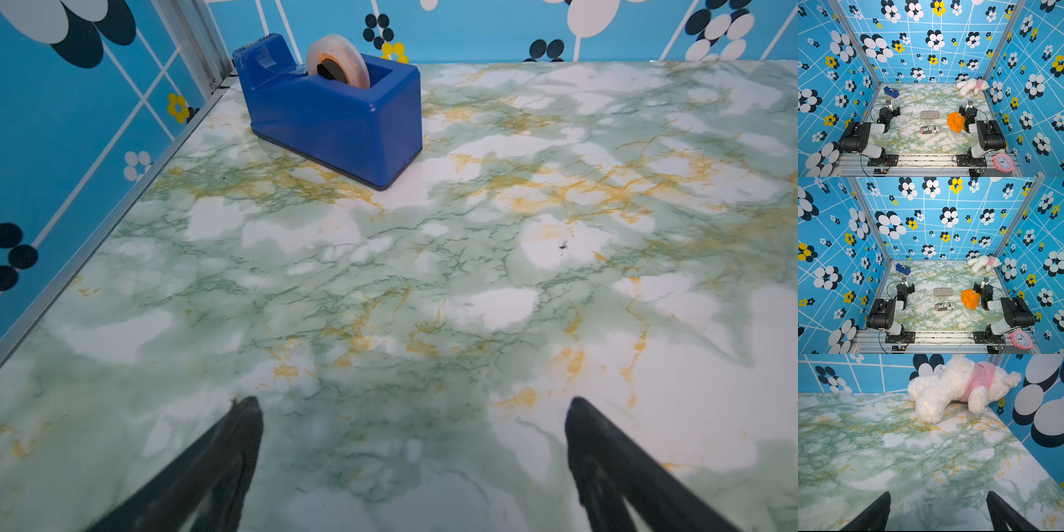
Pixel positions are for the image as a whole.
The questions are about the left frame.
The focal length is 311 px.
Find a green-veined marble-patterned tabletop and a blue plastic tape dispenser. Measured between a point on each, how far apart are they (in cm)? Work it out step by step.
Green-veined marble-patterned tabletop: at (428, 288), depth ≈ 20.0 cm
Blue plastic tape dispenser: at (333, 115), depth ≈ 23.2 cm
Difference across the image ≈ 13.5 cm
Depth difference = 23.2 − 20.0 = 3.2 cm
Total distance = √(difference across the image² + depth difference²) = √(13.5² + 3.2²) = 13.9 cm
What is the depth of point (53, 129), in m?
0.258
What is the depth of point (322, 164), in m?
0.281
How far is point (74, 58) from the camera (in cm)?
27.7
